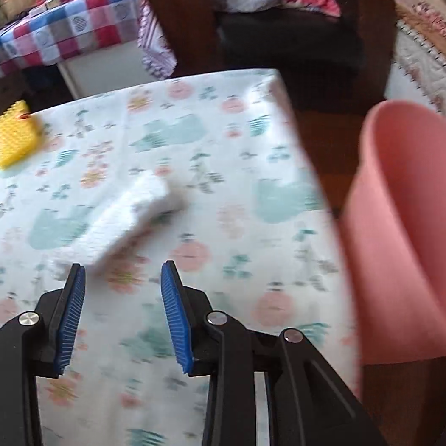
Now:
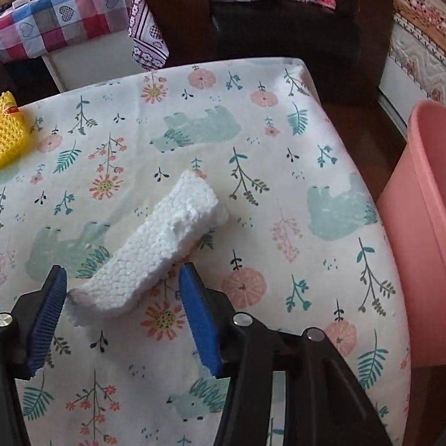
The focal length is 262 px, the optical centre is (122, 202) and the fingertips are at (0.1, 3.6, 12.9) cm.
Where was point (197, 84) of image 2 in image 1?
[176, 95]
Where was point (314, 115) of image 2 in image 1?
[275, 119]
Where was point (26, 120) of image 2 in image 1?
[36, 125]
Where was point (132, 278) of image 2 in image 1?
[100, 244]
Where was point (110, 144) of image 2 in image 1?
[101, 146]
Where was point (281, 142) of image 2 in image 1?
[241, 143]
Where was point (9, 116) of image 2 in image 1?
[21, 122]
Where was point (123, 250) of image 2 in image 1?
[97, 224]
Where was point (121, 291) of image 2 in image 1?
[91, 253]
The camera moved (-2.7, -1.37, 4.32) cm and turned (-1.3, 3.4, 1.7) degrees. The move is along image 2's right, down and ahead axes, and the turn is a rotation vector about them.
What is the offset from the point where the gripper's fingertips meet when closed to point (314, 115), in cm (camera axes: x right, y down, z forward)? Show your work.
In image 1: (275, 119)
Lens distortion: too large to triangulate
Depth ≈ 14.6 cm
Right of the camera ≈ 14.1 cm
Down from the camera ≈ -6.4 cm
Offset = (right, down, depth) - fingertips = (14.1, -6.4, 14.6) - (0.1, 3.6, 12.9) = (14.0, -10.0, 1.7) cm
Between the fingers? no
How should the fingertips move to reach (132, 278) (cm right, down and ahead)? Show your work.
In image 1: (100, 244)
Lens distortion: small
Without the rotation = (100, 244) rotated by (1.3, -3.4, -1.7) degrees = (86, 239)
Shift in x = 86 - 132 = -46 px
Pixels from centre = 86 - 122 = -36 px
Depth = (focal length * move right - pixels from centre * move ahead) / shift = (262 * (-2.7) - (-36) * 4.32) / (-46) = (-707.4 - (-155.52)) / (-46) = -551.88 / (-46) = 12.0 cm
Right of the camera = (x - centre x) * depth / focal length = (132 - 122) * 12.0 / 262 = 0.5 cm
Down from the camera = (y - centre y) * depth / focal length = (278 - 202) * 12.0 / 262 = 3.5 cm
Offset = (right, down, depth) - fingertips = (0.5, 3.5, 12.0) - (0.1, 3.6, 12.9) = (0.4, -0.1, -0.9) cm
Between the fingers? yes
